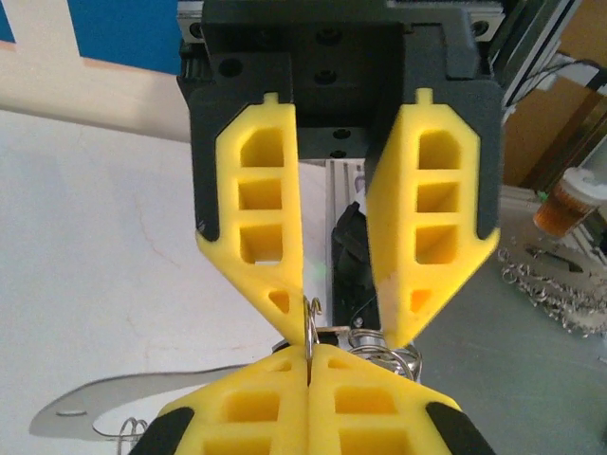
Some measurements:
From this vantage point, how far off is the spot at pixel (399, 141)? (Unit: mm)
Approximately 95 millimetres.

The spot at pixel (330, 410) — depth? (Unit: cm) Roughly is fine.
Looks like 6 centimetres.

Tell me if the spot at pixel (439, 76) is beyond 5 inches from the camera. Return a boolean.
false

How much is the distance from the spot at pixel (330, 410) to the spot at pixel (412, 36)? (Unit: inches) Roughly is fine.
Roughly 4 inches in a straight line.

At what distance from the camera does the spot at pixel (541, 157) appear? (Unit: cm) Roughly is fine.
It's about 103 centimetres away.

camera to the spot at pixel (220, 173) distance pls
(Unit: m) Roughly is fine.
That's 0.09 metres.

